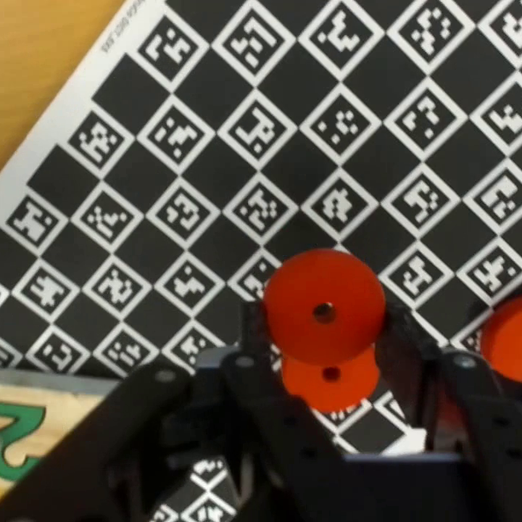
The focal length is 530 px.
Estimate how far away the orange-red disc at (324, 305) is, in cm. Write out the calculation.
Physical size ≈ 3.6 cm
Edges: (311, 250), (339, 363)
Size in the image = √((339 - 311)² + (363 - 250)²) = 116 px
Depth = focal length · physical size / size in the image = 530 · 3.6 / 116 = 16.4 cm
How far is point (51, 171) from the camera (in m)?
0.192
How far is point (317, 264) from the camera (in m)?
0.161
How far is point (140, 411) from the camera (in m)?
0.105
